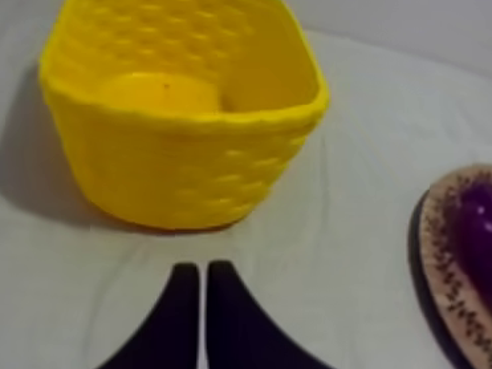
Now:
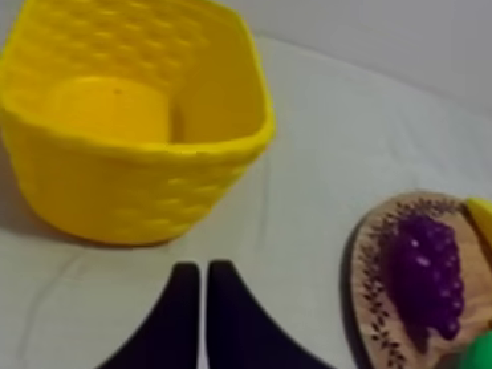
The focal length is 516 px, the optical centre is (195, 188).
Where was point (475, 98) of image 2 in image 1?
out of view
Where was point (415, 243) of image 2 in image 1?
[481, 210]
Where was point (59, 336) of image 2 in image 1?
[123, 324]
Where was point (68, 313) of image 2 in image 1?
[131, 302]
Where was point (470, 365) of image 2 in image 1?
out of view
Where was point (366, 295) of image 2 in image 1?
[437, 266]
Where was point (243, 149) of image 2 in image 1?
[300, 116]
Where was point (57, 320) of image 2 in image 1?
[121, 309]
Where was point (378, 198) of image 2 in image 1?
[438, 175]
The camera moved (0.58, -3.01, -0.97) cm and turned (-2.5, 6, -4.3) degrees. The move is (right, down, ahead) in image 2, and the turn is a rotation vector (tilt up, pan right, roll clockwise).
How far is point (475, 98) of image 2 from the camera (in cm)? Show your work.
In image 1: out of view, so can't triangulate
Depth by eye ≈ 73.3 cm
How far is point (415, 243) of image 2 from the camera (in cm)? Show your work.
In image 1: (481, 210)
Lens distortion: too large to triangulate
Depth by eye ≈ 41.1 cm
